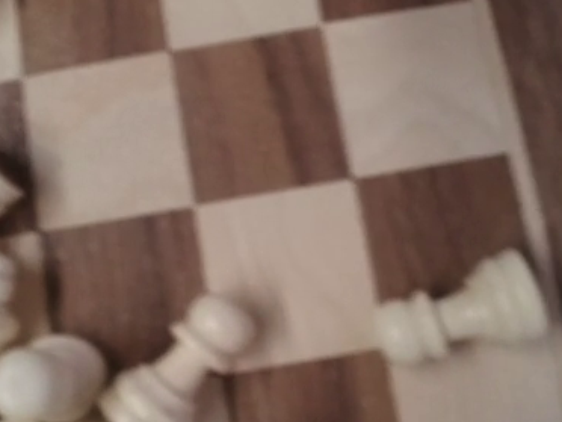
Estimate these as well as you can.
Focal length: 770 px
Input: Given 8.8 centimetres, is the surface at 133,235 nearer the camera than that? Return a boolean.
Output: False
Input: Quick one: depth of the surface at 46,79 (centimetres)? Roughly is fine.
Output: 14 centimetres
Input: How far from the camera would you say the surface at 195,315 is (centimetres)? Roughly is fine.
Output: 13 centimetres
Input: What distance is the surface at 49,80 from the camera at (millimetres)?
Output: 144 millimetres
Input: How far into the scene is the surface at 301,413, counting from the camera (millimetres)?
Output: 135 millimetres
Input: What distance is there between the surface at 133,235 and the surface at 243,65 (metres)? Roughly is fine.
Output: 0.04 metres
